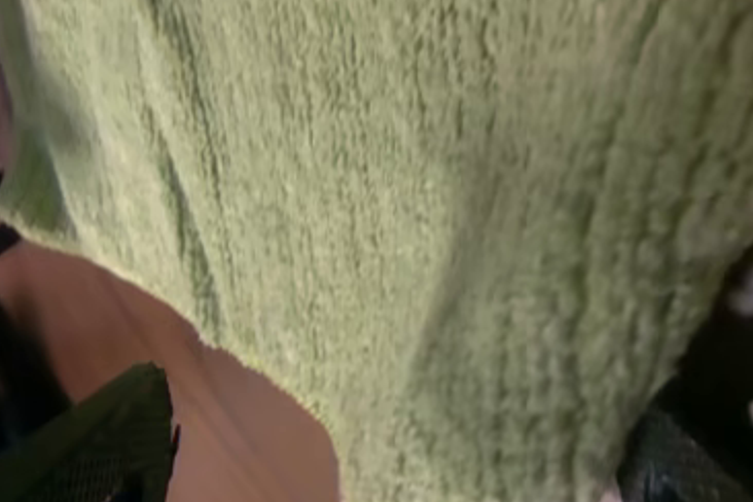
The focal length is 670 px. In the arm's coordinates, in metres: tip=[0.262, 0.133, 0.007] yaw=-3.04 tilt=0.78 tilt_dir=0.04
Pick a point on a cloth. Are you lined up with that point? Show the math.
Cloth: at (439, 48)
Where the gripper would land if it went straight down: (448, 369)
Error right in the image ~ -0.013 m
Error up in the image ~ 0.047 m
Image right, in the arm's axes = (cos(yaw), sin(yaw)) = (cos(-3.04), sin(-3.04)) = (-0.995, -0.101)
Image up, in the arm's axes = (-sin(yaw), cos(yaw)) = (0.101, -0.995)
Move = error right * image right + error up * image up = -0.013 * (-0.995, -0.101) + 0.047 * (0.101, -0.995) = (0.018, -0.045) m
Target = tip + move = (0.262, 0.133) + (0.018, -0.045) = (0.280, 0.088) m
Distance to move = sqrt(0.018**2 + (-0.045)**2) = 0.048 m
Lined up (within 0.02 m)? 0.048 >= 0.02, so no
